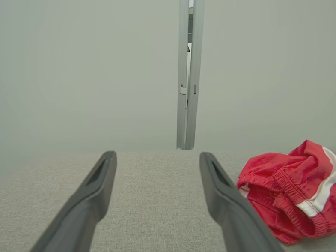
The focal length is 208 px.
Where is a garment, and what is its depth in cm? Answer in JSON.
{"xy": [301, 192], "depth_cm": 25.8}
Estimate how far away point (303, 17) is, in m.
0.72
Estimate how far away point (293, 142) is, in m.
0.90
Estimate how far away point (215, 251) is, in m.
0.26
